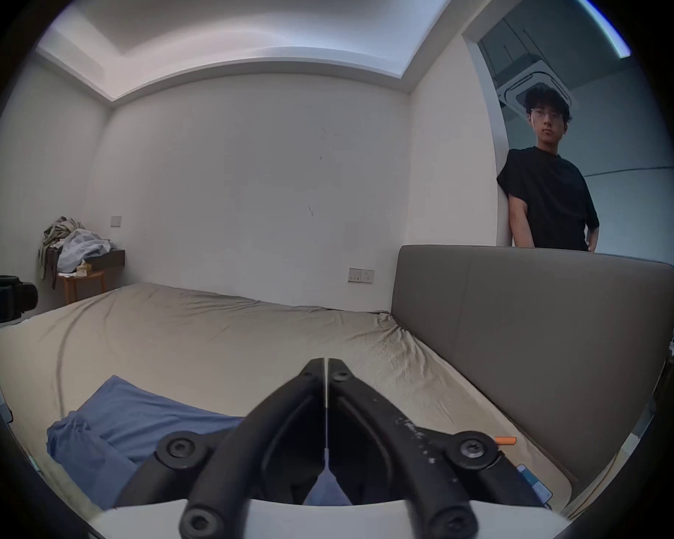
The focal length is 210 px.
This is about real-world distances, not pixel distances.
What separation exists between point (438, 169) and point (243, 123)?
1404mm

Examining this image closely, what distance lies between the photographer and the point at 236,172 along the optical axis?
1.27m

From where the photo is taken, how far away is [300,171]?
1.32 meters

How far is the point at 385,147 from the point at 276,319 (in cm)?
139.7

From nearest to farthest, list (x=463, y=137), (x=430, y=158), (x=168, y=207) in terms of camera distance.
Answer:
(x=463, y=137)
(x=430, y=158)
(x=168, y=207)

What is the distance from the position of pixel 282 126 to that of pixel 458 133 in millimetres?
1172

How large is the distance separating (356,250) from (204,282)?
1.11 meters

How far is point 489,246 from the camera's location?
2.039 feet

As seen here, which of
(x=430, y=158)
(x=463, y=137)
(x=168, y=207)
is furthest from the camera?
(x=168, y=207)

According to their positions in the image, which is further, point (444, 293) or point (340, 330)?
point (340, 330)

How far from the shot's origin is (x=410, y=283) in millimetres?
1190

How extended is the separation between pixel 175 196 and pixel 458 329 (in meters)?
1.94

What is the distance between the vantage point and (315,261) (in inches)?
54.91

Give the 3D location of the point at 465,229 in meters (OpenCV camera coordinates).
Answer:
(0.580, -0.181, 0.823)

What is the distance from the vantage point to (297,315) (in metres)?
1.20

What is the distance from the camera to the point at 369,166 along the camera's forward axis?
1.37 m

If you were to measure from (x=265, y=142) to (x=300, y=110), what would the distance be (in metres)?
0.37

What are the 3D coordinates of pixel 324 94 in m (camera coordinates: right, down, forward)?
(-0.086, -1.369, 1.268)

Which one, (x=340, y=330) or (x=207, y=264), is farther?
(x=207, y=264)

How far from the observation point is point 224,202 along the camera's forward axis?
127.7 cm

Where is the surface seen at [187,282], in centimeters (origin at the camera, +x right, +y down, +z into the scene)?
(-110.2, 9.8, 129.4)

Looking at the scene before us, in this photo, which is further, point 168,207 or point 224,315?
point 168,207

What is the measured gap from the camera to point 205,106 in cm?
115.2
